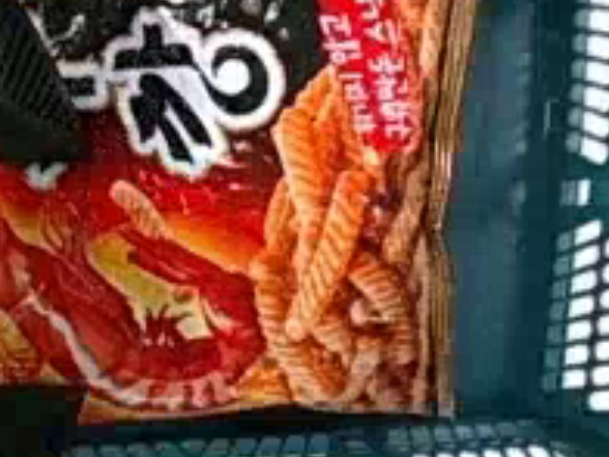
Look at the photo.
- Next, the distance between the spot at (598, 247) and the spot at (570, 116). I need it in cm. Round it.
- 5 cm.
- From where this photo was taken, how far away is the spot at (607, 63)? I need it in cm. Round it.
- 24 cm.
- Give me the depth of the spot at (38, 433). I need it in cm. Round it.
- 17 cm.
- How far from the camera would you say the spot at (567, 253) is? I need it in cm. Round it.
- 25 cm.
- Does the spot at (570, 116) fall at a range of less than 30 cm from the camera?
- Yes.
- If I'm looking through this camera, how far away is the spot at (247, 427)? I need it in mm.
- 247 mm.
